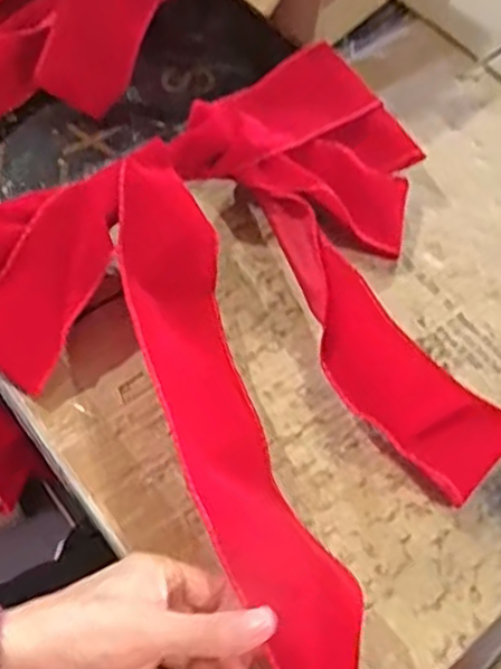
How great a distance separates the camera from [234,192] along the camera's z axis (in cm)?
54.1

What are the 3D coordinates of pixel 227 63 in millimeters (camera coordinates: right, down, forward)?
(-20, -209, 608)

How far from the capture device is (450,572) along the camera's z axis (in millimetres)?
435

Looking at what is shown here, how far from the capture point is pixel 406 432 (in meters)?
0.431

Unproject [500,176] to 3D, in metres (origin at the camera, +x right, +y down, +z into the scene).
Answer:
(0.176, -0.111, 0.574)

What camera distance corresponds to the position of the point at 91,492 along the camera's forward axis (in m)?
0.430

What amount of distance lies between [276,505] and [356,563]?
7.9cm

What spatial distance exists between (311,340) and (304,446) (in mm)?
73

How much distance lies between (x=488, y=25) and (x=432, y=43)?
0.177 ft

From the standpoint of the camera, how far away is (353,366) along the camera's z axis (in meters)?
0.458

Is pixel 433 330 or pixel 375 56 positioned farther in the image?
pixel 375 56

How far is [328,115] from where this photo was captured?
1.735 feet

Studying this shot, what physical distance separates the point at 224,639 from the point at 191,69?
0.434 metres

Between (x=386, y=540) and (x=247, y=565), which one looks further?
(x=386, y=540)

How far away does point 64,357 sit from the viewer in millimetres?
465

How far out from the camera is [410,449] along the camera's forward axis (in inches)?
16.88

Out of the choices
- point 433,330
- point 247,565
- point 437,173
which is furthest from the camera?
point 437,173

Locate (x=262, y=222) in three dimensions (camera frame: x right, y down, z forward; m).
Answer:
(0.007, -0.076, 0.536)

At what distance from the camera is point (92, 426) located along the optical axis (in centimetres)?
44.8

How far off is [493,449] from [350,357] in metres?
0.096

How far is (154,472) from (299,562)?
113 mm

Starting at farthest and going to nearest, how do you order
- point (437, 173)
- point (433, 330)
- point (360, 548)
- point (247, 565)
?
point (437, 173)
point (433, 330)
point (360, 548)
point (247, 565)

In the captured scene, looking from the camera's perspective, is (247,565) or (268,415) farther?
(268,415)
